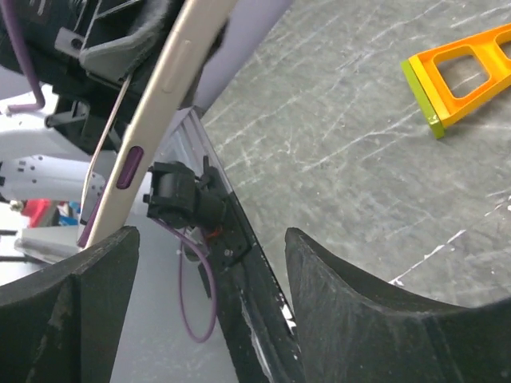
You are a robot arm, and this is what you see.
The gap between the jaw tips and the orange-green triangular block @ (434, 123) is about 31.9 centimetres.
